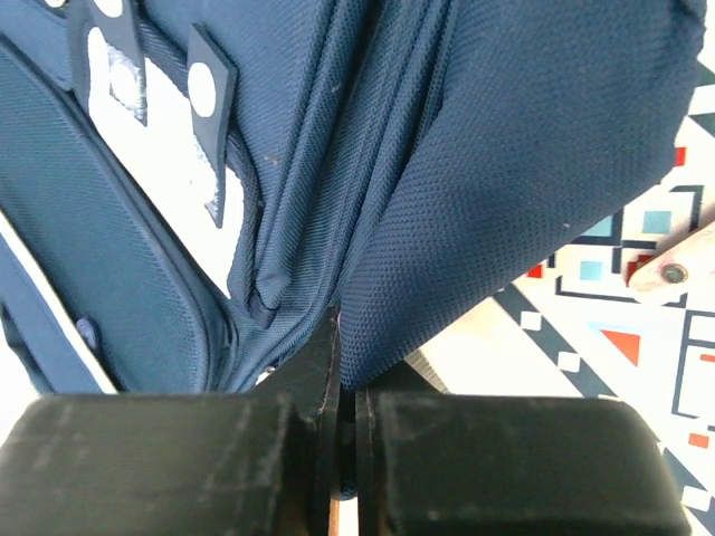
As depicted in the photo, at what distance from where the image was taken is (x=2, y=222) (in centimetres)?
26.0

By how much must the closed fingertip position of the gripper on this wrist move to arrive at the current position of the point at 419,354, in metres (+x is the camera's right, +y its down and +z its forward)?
(0.028, 0.019, 0.035)

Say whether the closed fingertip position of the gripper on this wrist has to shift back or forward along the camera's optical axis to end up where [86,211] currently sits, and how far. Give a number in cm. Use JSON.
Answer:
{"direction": "forward", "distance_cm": 6.2}

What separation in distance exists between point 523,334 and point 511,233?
0.075 metres

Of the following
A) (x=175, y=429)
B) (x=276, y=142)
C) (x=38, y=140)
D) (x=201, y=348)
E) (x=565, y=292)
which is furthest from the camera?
(x=38, y=140)

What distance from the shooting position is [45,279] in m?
0.249

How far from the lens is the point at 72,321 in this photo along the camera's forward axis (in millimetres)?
244

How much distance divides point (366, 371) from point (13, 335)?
34.1cm

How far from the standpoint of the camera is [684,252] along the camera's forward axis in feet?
0.382

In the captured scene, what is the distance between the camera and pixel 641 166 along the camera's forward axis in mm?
91

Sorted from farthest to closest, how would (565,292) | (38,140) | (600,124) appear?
(38,140)
(565,292)
(600,124)

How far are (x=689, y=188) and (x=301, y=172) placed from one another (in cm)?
10.5

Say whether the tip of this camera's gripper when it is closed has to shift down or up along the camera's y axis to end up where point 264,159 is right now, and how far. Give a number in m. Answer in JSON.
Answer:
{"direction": "up", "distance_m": 0.050}

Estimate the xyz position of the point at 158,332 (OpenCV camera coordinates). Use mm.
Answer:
(-91, 29, 198)

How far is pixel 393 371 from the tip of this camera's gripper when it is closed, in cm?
6.0

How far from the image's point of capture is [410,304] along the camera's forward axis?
0.092 m

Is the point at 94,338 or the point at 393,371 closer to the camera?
the point at 393,371

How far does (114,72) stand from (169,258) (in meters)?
0.074

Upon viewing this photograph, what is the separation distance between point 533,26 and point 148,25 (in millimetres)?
122

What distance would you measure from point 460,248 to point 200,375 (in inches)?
5.43

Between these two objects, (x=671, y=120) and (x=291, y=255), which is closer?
(x=671, y=120)

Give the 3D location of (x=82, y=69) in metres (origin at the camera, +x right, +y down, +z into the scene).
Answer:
(-0.114, -0.082, 0.178)

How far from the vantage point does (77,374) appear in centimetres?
24.4

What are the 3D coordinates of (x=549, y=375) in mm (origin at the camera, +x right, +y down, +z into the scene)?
(67, 38, 154)

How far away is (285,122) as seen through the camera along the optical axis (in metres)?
0.118

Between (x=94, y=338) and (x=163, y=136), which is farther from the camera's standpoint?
(x=94, y=338)

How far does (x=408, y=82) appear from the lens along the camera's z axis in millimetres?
107
